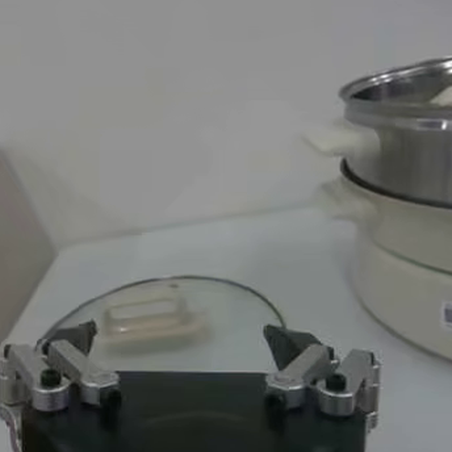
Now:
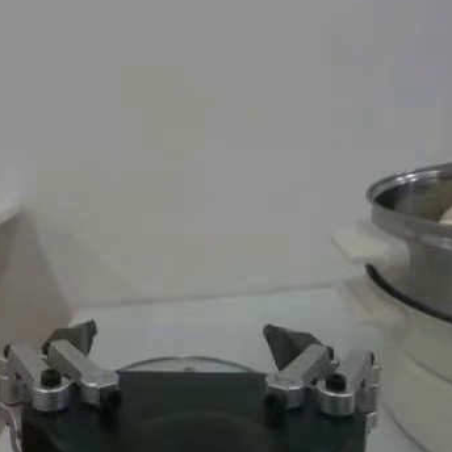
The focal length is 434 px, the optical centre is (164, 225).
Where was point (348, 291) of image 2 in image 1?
[323, 191]
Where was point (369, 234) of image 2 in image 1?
[341, 128]
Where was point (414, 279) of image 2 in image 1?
[385, 166]
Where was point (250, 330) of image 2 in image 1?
[233, 249]
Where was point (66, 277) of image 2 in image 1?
[49, 215]
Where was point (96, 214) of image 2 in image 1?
[73, 148]
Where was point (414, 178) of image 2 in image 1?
[388, 78]
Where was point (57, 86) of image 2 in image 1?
[20, 12]
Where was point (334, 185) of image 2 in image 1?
[312, 102]
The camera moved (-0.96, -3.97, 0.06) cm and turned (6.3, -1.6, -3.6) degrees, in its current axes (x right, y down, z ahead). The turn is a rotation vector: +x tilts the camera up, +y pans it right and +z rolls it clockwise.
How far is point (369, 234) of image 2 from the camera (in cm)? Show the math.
In image 1: (341, 128)
Lens distortion: small
Corrected for the turn = (341, 128) rotated by (-6.3, 1.6, 3.6) degrees = (356, 188)
Shift in y = 188 − 234 = -46 px
Pixels from centre = 188 − 225 = -37 px
Depth = (focal length × move down − pixels from centre × move ahead) / shift = (434 × (-3.97) − (-37) × 0.06) / (-46) = (-1722.98 − (-2.22)) / (-46) = -1720.76 / (-46) = 37.4 cm
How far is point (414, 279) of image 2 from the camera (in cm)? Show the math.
In image 1: (385, 166)
Lens distortion: small
Corrected for the turn = (385, 166) rotated by (-6.3, 1.6, 3.6) degrees = (401, 228)
Shift in y = 228 − 279 = -51 px
Pixels from centre = 228 − 225 = 3 px
Depth = (focal length × move down − pixels from centre × move ahead) / shift = (434 × (-3.97) − 3 × 0.06) / (-51) = (-1722.98 − 0.18) / (-51) = -1723.16 / (-51) = 33.8 cm
